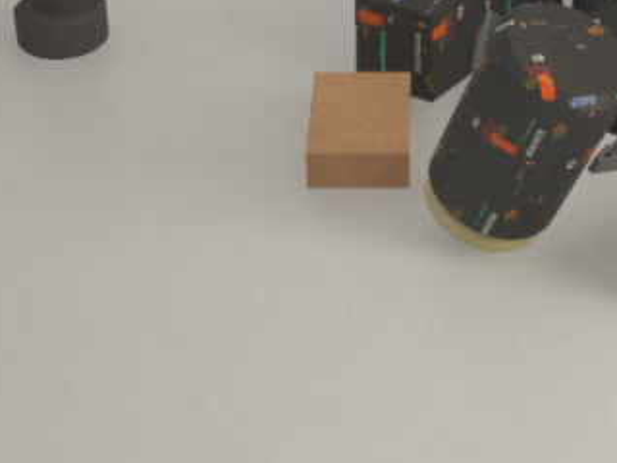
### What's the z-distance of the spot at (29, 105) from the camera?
118.5 cm

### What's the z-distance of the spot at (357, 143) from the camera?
106.5 cm

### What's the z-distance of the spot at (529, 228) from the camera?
96.9 cm

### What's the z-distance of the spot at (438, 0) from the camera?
114.7 cm

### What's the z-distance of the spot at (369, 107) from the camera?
110.7 cm

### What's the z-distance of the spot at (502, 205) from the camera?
94.8 cm

